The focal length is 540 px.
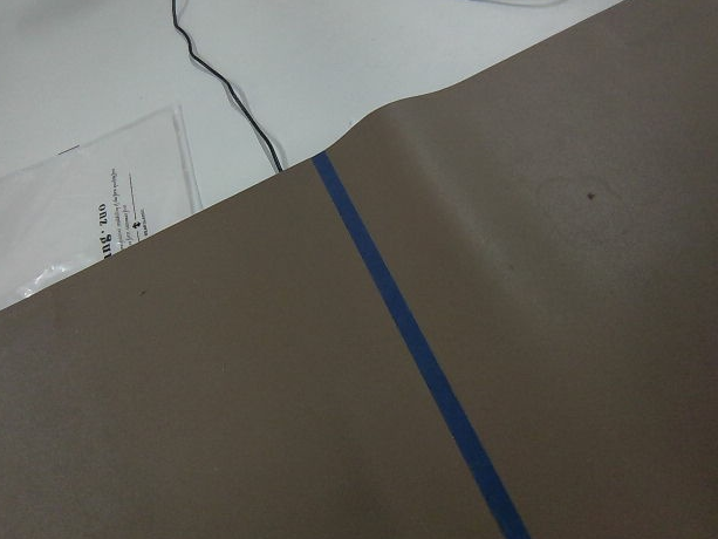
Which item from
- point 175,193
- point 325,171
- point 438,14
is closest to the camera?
point 325,171

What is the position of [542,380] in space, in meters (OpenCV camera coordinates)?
(0.087, 0.052, 0.257)

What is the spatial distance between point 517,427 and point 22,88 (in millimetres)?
683

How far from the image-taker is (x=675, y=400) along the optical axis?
239mm

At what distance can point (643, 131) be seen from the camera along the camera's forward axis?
307mm

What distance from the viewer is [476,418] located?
0.838ft

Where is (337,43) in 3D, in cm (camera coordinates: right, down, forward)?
(-2.2, -23.1, 55.9)

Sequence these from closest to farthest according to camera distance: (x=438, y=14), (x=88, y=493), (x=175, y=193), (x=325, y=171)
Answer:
1. (x=88, y=493)
2. (x=325, y=171)
3. (x=175, y=193)
4. (x=438, y=14)

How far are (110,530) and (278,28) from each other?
507 mm

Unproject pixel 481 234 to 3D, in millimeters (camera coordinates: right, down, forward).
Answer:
(68, -19, 300)

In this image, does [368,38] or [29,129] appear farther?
[29,129]

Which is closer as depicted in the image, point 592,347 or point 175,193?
point 592,347

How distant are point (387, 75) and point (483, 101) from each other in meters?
0.20

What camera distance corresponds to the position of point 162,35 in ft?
2.08

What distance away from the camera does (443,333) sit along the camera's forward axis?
0.913ft

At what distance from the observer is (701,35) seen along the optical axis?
32.8 centimetres

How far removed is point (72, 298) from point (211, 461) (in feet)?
0.49

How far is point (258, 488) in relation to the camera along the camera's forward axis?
26.4 centimetres

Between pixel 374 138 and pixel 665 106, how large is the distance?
0.559ft

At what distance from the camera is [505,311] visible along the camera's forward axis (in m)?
0.28

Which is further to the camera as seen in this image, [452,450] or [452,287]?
[452,287]

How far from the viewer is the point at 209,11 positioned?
25.03 inches

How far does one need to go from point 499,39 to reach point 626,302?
33.7 cm
